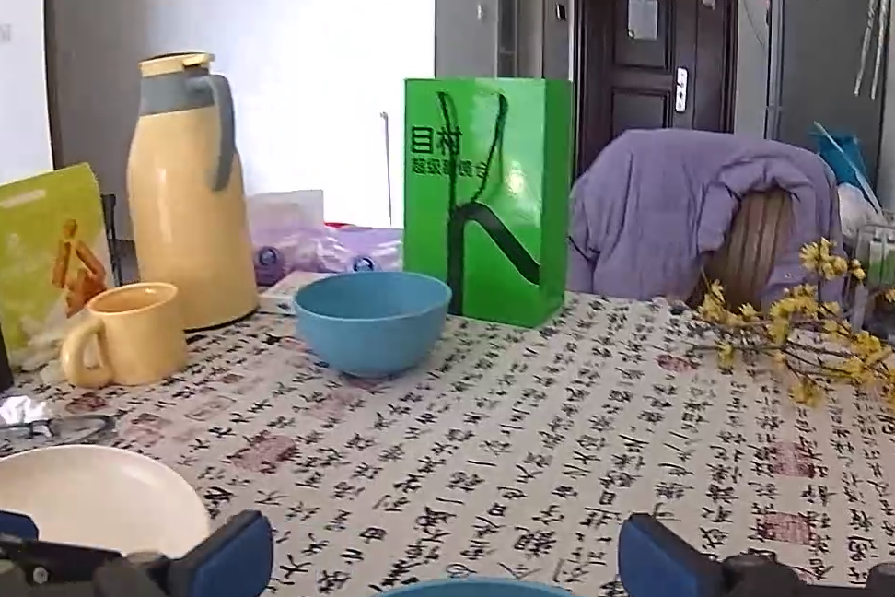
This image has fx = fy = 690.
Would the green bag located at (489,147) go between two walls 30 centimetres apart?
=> Yep.
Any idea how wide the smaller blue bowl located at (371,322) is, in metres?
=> About 0.132 metres across.
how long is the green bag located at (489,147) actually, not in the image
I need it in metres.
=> around 0.267 metres
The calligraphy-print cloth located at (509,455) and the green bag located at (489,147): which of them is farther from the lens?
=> The green bag.
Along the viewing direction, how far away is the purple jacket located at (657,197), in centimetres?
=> That's 128.0 centimetres.
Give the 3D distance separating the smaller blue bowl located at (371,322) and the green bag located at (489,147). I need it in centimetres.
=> I'd say 26.0 centimetres.
